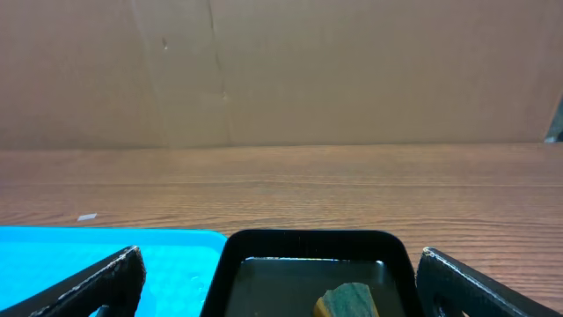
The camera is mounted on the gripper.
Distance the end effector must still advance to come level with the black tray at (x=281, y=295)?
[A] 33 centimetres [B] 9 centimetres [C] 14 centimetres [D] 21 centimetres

C

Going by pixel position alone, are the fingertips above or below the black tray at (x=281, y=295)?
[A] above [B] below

A

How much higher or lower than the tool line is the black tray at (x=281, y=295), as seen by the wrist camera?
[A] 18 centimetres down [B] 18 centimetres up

A

